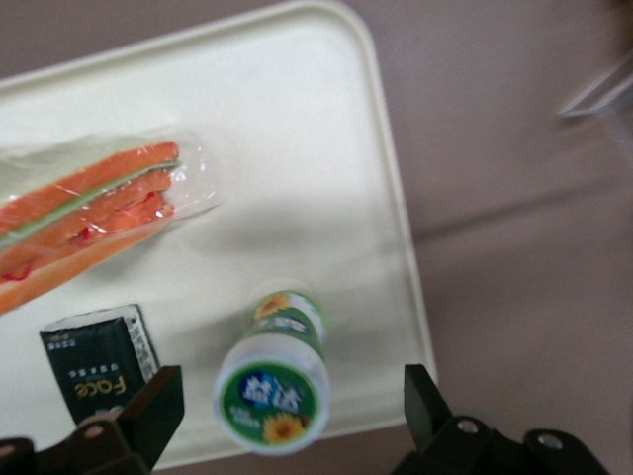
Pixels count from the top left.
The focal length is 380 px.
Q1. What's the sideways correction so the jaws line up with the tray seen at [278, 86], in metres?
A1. 0.016 m left

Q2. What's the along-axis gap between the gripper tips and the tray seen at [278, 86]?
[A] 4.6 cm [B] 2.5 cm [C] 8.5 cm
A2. C

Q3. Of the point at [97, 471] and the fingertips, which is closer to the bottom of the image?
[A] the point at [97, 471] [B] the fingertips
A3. A

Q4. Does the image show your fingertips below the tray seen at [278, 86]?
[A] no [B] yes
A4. B

